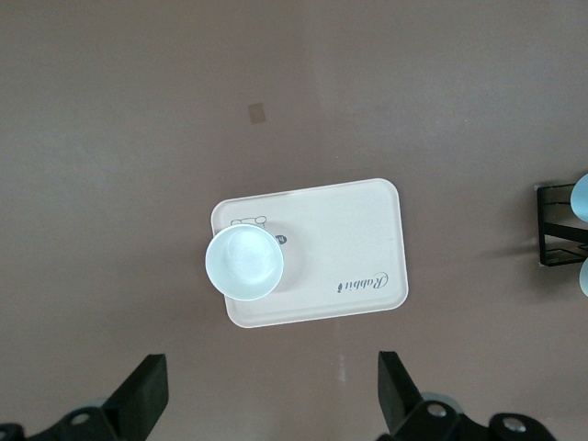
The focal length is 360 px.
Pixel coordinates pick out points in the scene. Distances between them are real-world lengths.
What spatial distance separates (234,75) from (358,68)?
0.636ft

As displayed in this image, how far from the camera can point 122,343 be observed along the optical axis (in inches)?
24.47

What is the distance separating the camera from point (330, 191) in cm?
57.6

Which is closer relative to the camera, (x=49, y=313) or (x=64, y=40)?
(x=64, y=40)

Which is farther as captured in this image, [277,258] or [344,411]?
[344,411]

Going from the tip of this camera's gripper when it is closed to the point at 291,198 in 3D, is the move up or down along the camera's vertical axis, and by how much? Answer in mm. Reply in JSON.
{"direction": "up", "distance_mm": 104}

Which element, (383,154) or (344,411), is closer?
(383,154)

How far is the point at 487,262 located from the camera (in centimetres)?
58.7

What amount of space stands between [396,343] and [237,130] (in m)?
0.443

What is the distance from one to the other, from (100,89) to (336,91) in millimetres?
377

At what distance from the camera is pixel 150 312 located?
61.3cm

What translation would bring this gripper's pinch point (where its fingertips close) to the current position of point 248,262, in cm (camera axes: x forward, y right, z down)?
(41.7, -6.8, -0.1)

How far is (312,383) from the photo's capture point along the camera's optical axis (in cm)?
62.2

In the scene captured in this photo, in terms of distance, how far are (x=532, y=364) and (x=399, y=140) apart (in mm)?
448

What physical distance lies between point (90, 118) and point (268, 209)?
0.323 meters

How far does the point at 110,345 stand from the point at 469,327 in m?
0.623

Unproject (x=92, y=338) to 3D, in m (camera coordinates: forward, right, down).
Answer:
(0.622, -0.360, 0.201)

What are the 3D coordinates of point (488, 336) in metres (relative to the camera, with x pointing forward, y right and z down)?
(0.603, 0.326, 0.191)

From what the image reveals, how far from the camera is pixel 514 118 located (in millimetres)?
555

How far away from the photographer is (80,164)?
0.582 m

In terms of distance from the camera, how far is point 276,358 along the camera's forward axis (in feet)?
2.029

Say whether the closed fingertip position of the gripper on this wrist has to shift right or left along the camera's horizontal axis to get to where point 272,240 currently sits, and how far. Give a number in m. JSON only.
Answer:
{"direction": "left", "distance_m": 0.027}

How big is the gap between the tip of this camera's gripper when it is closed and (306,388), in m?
0.512

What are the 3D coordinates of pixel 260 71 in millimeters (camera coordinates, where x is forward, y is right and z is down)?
(555, -57, -240)

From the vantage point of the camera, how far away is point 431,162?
567 mm
